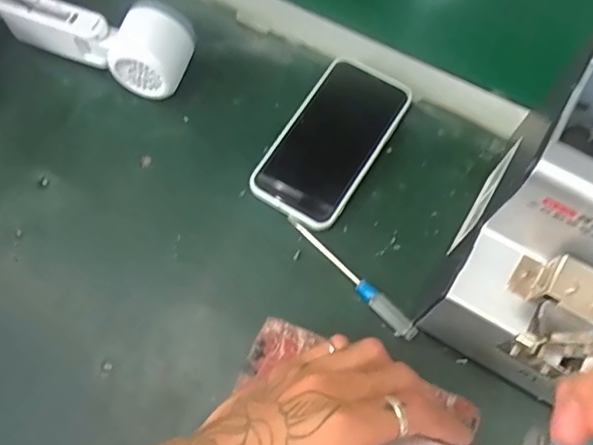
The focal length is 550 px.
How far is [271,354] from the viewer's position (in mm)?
344

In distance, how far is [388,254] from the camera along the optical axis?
1.387ft

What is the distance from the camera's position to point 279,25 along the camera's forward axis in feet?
1.629

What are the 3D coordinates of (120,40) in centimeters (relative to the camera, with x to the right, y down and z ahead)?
(-13.7, -14.1, 42.9)

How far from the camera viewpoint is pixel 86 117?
1.489 ft

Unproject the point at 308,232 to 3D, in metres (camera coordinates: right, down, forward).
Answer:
(0.009, 0.008, 0.415)

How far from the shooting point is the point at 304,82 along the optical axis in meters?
0.470

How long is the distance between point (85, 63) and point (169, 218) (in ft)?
0.495

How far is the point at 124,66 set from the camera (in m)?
0.431

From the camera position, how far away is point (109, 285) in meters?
0.439

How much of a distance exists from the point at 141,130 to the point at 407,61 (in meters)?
0.236

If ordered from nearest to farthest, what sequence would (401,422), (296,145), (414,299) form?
1. (401,422)
2. (414,299)
3. (296,145)

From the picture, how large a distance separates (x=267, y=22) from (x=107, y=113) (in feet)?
0.531

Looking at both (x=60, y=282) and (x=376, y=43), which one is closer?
(x=60, y=282)

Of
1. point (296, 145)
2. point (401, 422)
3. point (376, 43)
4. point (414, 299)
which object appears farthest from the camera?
point (376, 43)

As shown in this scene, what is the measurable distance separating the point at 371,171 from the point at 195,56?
0.175m

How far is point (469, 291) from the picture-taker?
0.330 meters

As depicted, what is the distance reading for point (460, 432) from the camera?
1.015 feet

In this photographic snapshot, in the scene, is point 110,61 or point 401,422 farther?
point 110,61

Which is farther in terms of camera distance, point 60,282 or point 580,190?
point 60,282

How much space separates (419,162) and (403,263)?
8.7cm

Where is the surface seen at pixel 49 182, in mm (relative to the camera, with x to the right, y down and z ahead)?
(-196, -31, 431)

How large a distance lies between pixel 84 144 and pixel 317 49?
214mm
